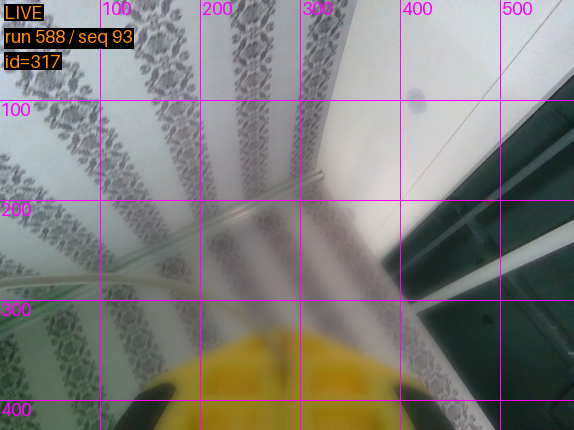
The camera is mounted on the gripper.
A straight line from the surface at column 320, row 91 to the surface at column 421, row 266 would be three hundred eight centimetres long.
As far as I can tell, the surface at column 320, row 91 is seventy centimetres from the camera.
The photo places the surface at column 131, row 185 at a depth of sixty-four centimetres.
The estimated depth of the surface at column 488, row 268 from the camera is two hundred one centimetres.
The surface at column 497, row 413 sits three hundred twenty-four centimetres from the camera.
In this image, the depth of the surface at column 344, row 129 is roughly two hundred sixty-six centimetres.
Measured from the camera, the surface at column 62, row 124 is forty-six centimetres away.
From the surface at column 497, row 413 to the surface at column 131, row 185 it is three hundred ninety-four centimetres.
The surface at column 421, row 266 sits three hundred forty-one centimetres from the camera.
